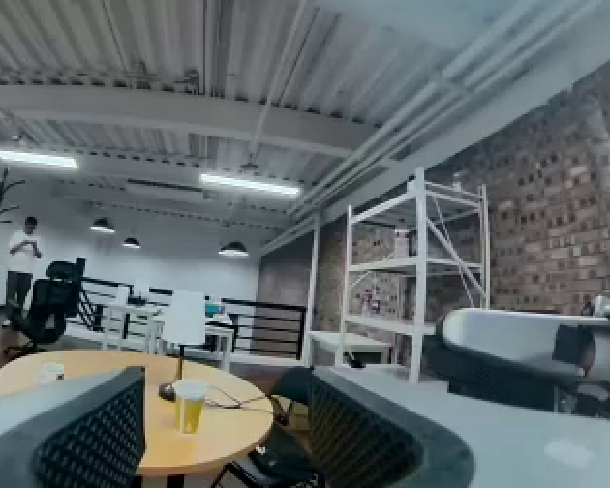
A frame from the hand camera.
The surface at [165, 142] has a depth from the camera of 3.39 metres.
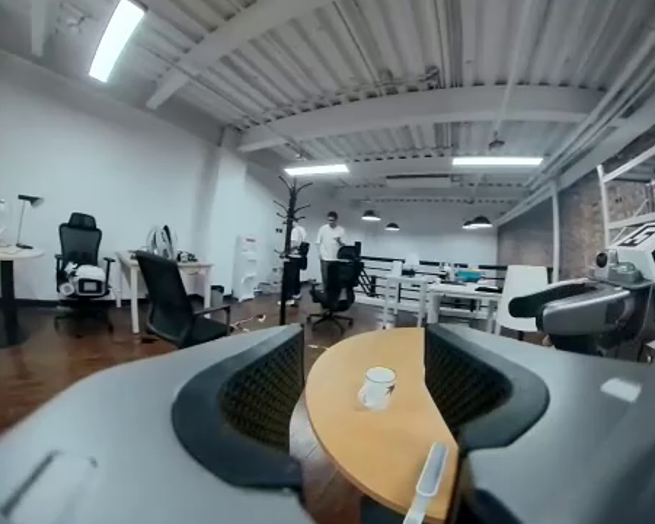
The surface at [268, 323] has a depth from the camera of 2.88 metres.
